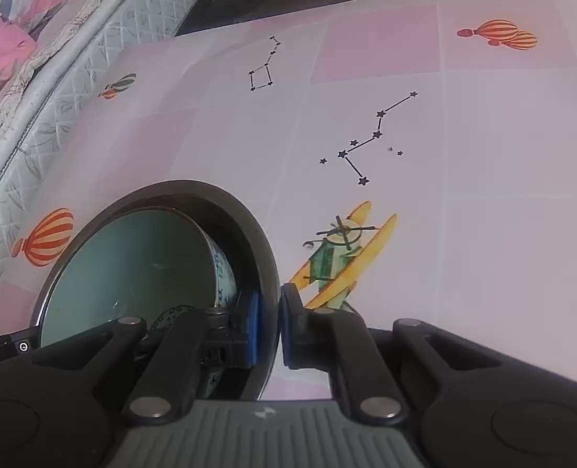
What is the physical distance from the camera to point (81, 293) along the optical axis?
178mm

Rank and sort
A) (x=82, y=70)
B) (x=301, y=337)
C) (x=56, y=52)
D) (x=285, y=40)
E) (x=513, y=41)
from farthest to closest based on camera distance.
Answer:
1. (x=82, y=70)
2. (x=56, y=52)
3. (x=285, y=40)
4. (x=513, y=41)
5. (x=301, y=337)

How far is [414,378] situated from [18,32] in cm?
107.0

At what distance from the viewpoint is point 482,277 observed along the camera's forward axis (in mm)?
163

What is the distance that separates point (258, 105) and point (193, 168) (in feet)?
0.227

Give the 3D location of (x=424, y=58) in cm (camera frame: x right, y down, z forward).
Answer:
(9.8, -12.1, 24.4)

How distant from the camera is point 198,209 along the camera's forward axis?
0.564ft

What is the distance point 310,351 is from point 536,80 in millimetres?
219

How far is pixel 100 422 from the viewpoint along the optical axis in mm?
50

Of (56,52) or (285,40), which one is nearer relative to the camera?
(285,40)

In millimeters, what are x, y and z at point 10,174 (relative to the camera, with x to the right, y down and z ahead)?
(-477, -94, 545)

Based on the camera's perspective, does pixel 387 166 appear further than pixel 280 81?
No

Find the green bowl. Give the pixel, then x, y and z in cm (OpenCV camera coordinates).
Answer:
(134,269), at (-7.6, 1.9, 18.5)

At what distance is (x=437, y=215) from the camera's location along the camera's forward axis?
188mm

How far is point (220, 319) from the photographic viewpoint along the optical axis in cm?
10.2

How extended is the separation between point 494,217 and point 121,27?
882 millimetres

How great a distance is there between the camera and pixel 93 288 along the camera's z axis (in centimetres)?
18.1

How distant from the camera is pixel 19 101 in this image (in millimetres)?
548
